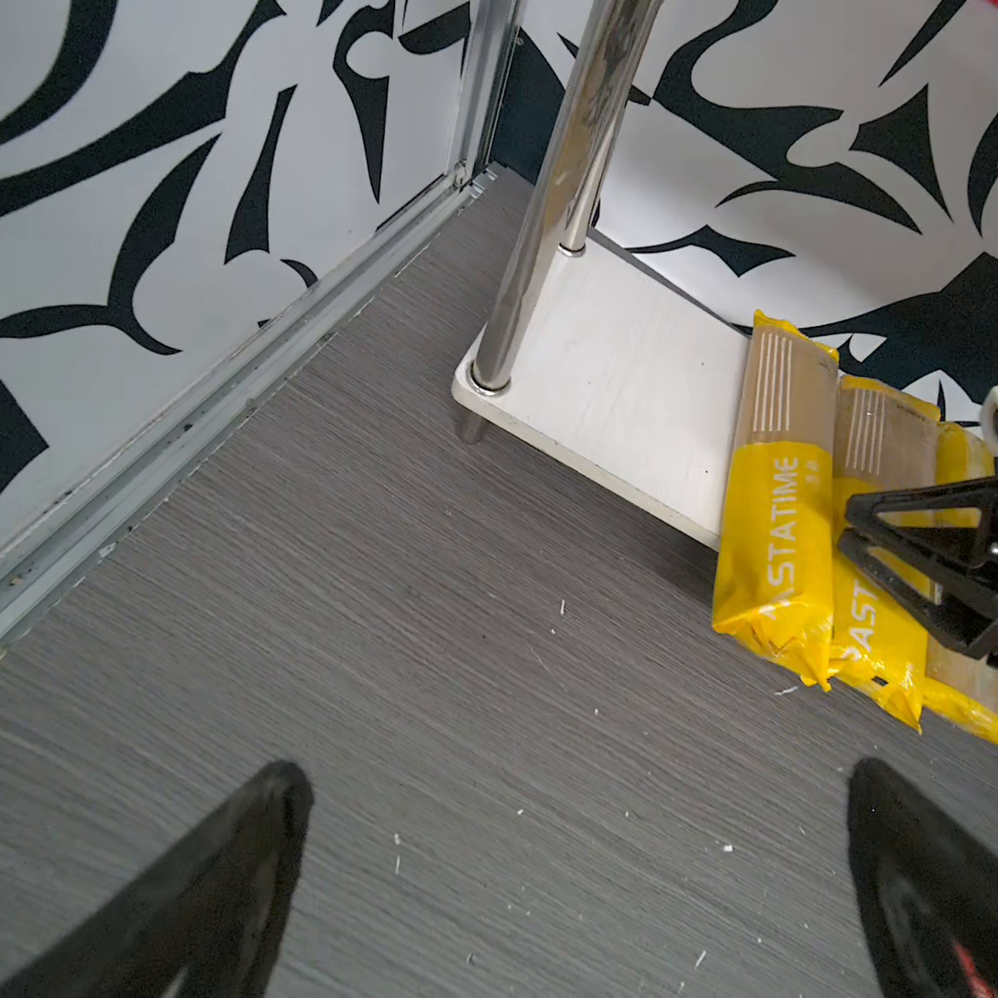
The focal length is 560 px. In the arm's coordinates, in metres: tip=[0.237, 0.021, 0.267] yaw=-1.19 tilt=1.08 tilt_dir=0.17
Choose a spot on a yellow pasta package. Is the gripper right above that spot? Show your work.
Yellow pasta package: at (774, 566)
Going straight down, the gripper lands at: (394, 843)
Gap right in the picture ≈ 0.192 m
Gap up in the picture ≈ 0.132 m
Picture right, in the arm's axes = (cos(yaw), sin(yaw)) = (cos(-1.19), sin(-1.19)) = (0.372, -0.928)
Picture up, in the arm's axes = (-sin(yaw), cos(yaw)) = (0.928, 0.372)
Move = gap right * picture right + gap up * picture up = 0.192 * (0.372, -0.928) + 0.132 * (0.928, 0.372) = (0.194, -0.129) m
Target = tip + move = (0.237, 0.021) + (0.194, -0.129) = (0.431, -0.108) m
Distance to move = sqrt(0.194^2 + (-0.129)^2) = 0.233 m
Lined up (within 0.02 m)? 0.233 >= 0.02, so no
